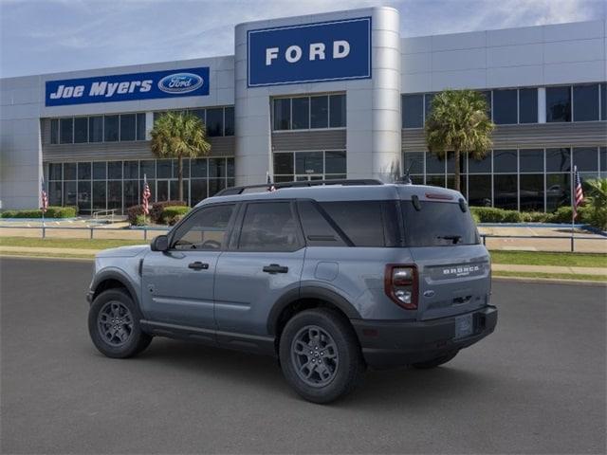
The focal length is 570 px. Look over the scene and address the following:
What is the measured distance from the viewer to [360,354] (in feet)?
15.6

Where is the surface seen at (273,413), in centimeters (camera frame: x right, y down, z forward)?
(-24, 150, 461)

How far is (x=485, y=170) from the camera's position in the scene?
31719mm

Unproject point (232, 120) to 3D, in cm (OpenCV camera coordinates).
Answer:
(-443, -669, 3584)

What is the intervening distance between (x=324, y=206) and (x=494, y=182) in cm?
2852

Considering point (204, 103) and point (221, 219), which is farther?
point (204, 103)

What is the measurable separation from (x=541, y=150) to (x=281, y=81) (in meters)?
14.8

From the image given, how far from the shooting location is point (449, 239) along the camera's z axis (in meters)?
5.03

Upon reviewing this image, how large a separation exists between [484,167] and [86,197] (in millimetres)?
27020

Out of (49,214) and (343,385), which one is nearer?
(343,385)

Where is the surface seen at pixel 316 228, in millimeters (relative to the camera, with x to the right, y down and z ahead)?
(113, 13, 5027)

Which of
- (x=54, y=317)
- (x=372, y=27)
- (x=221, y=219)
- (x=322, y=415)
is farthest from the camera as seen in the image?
(x=372, y=27)

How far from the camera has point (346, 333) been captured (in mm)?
4711

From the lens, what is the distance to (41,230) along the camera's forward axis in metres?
28.6

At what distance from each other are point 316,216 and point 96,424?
2439 millimetres

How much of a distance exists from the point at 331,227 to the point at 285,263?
1.73 feet

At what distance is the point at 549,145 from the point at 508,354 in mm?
27041

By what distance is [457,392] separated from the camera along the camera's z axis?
518 cm

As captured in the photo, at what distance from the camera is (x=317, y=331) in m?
4.89

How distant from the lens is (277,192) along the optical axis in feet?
17.9

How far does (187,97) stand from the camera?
3656 centimetres

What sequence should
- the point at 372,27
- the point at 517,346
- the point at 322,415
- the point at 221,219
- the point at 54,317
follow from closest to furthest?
the point at 322,415, the point at 221,219, the point at 517,346, the point at 54,317, the point at 372,27

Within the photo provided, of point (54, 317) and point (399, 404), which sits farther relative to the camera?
point (54, 317)
